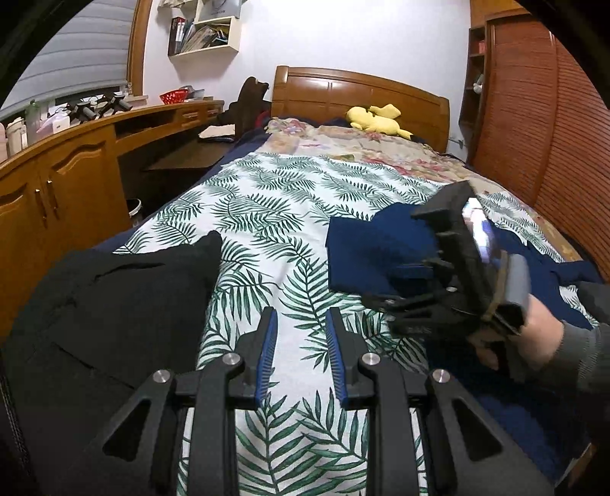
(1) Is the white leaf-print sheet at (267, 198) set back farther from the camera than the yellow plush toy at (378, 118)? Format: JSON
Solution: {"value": false}
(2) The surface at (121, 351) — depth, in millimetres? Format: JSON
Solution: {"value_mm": 123}
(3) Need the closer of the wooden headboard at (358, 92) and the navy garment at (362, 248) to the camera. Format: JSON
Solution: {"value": "navy garment"}
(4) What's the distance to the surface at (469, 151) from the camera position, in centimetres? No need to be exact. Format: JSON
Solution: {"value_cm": 134}
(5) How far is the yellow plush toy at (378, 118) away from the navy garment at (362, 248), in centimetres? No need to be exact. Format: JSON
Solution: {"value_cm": 150}
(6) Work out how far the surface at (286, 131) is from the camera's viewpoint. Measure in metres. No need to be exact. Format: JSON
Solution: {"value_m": 1.26}
